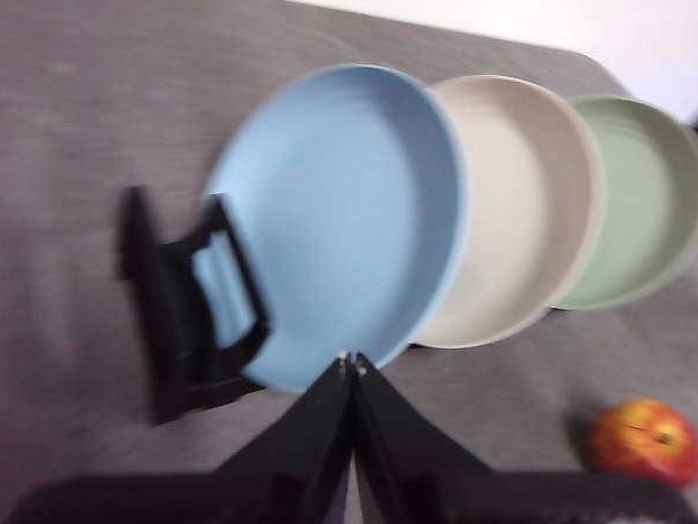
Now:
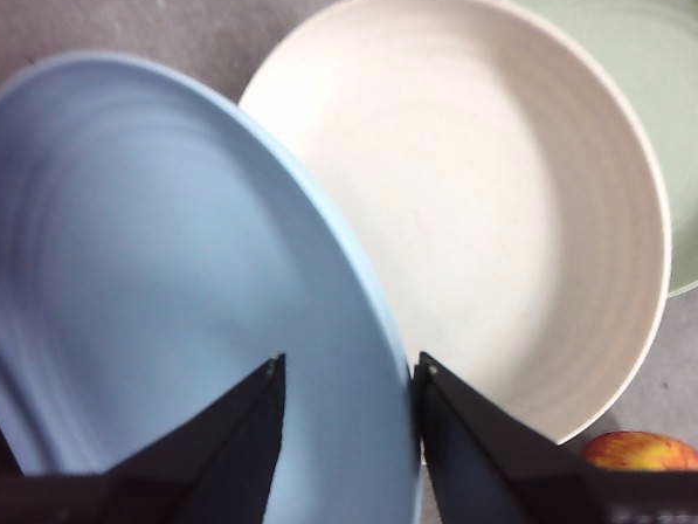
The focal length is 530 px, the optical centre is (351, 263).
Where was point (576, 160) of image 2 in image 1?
[554, 155]
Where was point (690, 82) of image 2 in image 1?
[639, 169]
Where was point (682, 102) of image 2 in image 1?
[636, 181]
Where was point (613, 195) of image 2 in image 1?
[573, 166]
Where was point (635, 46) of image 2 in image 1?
[602, 151]
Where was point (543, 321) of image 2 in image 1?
[543, 246]
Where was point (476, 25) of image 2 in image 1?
[497, 98]
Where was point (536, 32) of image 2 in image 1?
[526, 93]
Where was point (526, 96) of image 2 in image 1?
[525, 130]
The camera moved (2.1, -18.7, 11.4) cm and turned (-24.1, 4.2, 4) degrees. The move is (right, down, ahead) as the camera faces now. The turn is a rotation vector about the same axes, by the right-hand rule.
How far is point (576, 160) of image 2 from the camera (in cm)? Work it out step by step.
Same point in image 1: (554, 155)
Lens distortion: small
Corrected for the turn = (554, 155) rotated by (24.1, -4.2, -4) degrees = (529, -126)
Shift in y = -126 - 160 = -286 px
Pixels from centre = -126 - 263 = -389 px
Depth = (focal length × move down - pixels from centre × move ahead) / shift = (530 × (-18.7) - (-389) × 11.4) / (-286) = (-9911 - (-4434.6)) / (-286) = -5476.4 / (-286) = 19.1 cm
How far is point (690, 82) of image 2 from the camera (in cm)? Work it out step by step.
Same point in image 1: (639, 169)
Lens distortion: small
Corrected for the turn = (639, 169) rotated by (24.1, -4.2, -4) degrees = (623, -110)
Shift in y = -110 - 82 = -192 px
Pixels from centre = -110 - 263 = -373 px
Depth = (focal length × move down - pixels from centre × move ahead) / shift = (530 × (-18.7) - (-373) × 11.4) / (-192) = (-9911 - (-4252.2)) / (-192) = -5658.8 / (-192) = 29.5 cm
